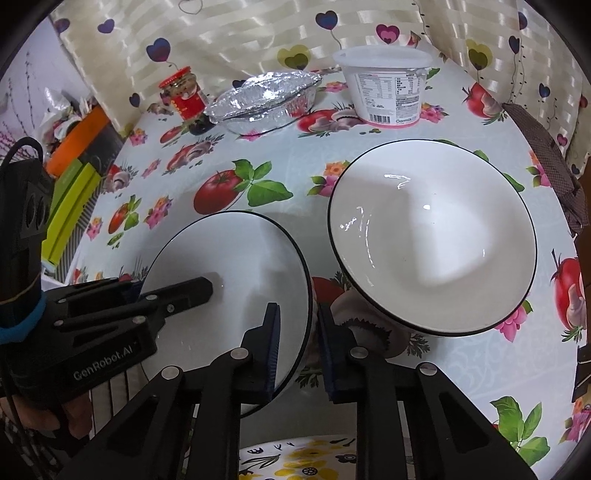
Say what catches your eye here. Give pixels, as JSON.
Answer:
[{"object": "flowered plate", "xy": [295, 457]}]

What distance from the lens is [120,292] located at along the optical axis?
12.4 cm

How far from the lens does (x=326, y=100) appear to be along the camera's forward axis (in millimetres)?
295

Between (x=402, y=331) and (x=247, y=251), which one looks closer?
(x=402, y=331)

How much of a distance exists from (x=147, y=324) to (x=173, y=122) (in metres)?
0.591

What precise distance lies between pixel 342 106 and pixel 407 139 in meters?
0.121

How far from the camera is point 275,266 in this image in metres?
0.141

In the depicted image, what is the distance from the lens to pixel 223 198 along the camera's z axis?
0.785 ft

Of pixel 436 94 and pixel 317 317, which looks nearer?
pixel 317 317

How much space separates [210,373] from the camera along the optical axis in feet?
0.214

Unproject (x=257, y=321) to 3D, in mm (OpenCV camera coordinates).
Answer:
(-26, 49, 150)

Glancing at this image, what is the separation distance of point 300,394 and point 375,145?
23.9cm

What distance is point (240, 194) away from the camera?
233 mm

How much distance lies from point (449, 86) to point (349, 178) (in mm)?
306

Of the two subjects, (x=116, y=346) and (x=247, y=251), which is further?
(x=247, y=251)

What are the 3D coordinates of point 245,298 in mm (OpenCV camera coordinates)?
(-36, 35, 159)

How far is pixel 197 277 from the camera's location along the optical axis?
0.155 metres

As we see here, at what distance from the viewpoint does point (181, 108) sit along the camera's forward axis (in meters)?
0.308
